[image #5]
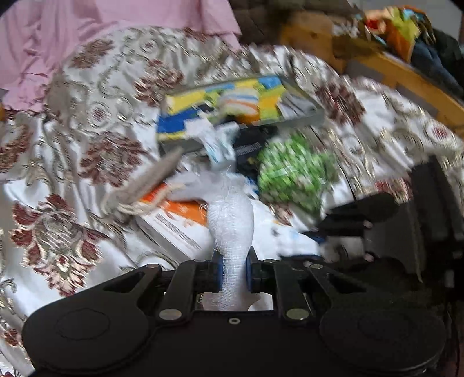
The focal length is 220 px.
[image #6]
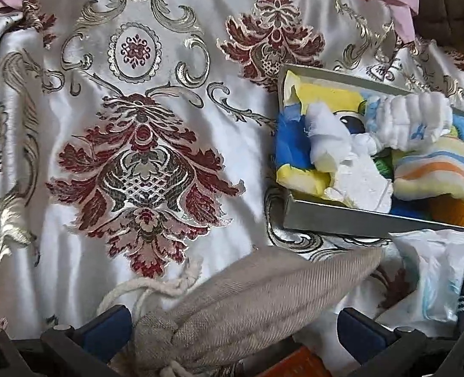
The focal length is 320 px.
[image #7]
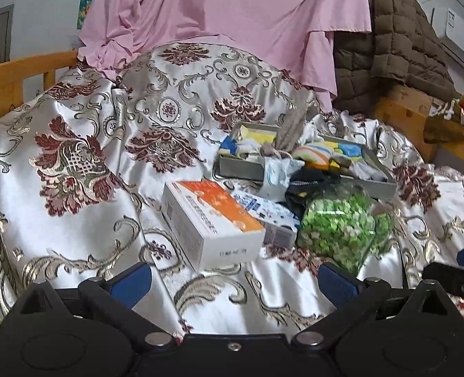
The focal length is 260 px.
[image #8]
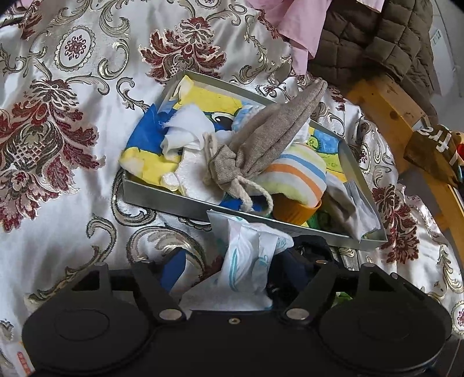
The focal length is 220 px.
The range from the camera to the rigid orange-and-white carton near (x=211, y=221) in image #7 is 10.5 inches.
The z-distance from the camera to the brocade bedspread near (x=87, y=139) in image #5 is 16.1 inches.
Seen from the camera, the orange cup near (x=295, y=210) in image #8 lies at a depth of 8.7 inches.
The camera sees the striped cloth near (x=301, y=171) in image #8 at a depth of 8.7 inches.
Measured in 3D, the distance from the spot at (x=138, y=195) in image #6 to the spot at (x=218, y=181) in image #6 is 2.6 inches.
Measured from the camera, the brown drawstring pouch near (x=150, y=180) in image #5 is 11.4 inches away.
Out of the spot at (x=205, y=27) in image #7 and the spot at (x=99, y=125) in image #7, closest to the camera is the spot at (x=99, y=125) in image #7.
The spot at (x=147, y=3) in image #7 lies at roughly 35.4 inches from the camera.
